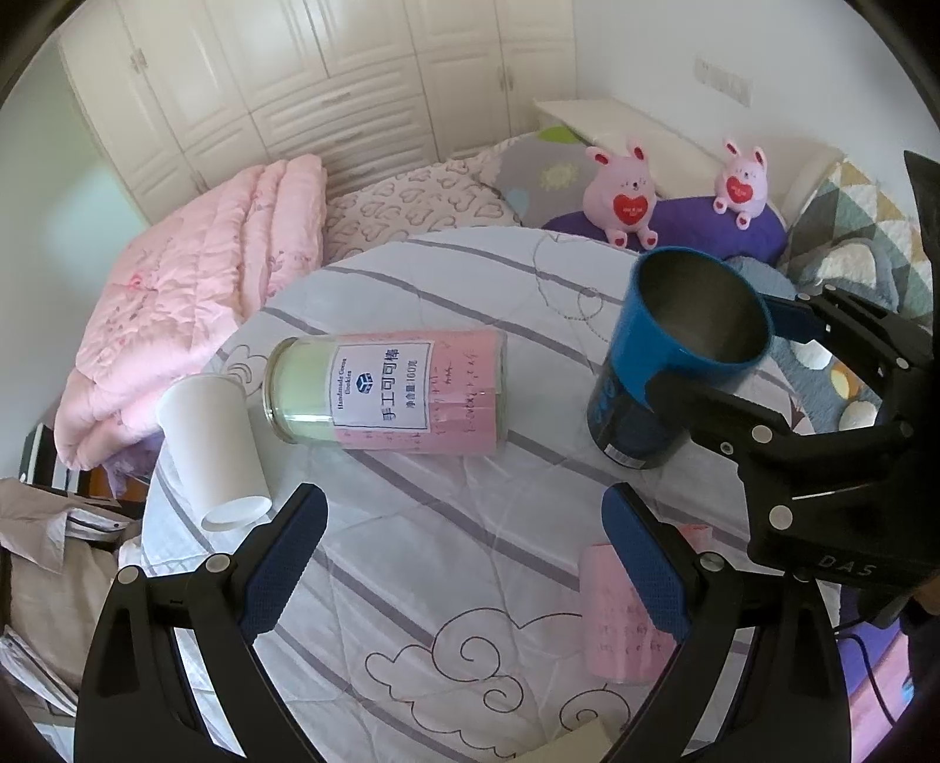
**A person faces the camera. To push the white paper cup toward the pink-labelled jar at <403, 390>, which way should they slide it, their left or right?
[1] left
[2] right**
[1]

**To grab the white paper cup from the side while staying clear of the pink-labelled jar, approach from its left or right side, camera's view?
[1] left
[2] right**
[1]

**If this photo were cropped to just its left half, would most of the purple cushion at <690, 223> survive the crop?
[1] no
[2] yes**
[1]

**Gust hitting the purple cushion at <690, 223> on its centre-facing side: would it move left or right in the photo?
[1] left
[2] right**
[2]

